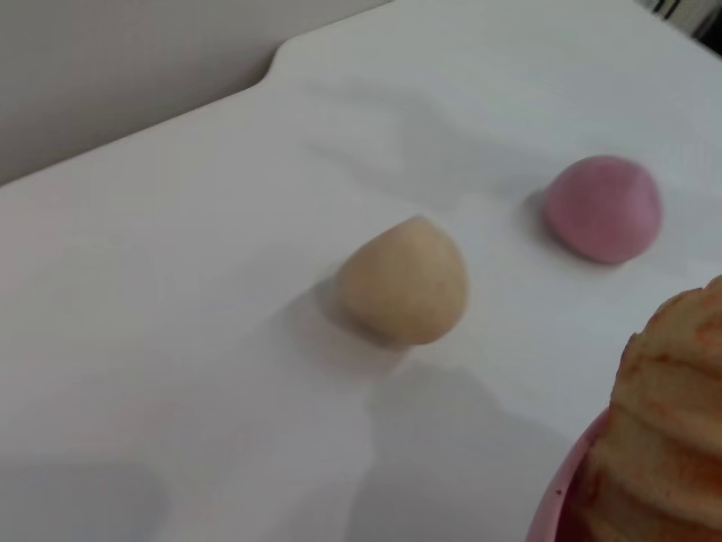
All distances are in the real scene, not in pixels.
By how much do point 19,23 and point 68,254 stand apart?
0.097 metres

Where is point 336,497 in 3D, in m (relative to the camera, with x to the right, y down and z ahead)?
(-0.006, 0.086, 0.265)

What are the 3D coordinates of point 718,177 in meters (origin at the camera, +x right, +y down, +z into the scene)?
(0.260, -0.068, 0.495)

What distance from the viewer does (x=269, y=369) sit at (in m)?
0.291

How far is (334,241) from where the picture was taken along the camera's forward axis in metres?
0.348

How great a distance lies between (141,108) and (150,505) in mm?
224

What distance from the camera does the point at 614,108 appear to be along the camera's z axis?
1.682ft

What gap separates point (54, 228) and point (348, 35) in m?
0.252

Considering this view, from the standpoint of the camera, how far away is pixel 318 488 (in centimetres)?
26.5

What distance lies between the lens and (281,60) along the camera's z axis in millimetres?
429

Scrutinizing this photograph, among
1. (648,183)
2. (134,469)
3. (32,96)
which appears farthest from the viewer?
(648,183)

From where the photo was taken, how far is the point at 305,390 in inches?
11.41

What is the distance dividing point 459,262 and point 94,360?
15.5 centimetres

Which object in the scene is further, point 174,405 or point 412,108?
point 412,108

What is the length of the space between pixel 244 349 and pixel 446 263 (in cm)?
9.3

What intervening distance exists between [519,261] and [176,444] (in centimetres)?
21.0

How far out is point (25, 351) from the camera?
0.266 metres

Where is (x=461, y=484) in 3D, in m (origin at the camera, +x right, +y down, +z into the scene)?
(0.045, 0.087, 0.284)

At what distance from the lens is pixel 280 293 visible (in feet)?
1.042

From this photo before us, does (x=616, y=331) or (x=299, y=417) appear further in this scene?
(x=616, y=331)

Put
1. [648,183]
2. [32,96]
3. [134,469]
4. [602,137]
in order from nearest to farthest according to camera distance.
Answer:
[134,469] → [32,96] → [648,183] → [602,137]

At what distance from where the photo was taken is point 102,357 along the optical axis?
27.3cm

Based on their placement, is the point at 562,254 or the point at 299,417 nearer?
the point at 299,417
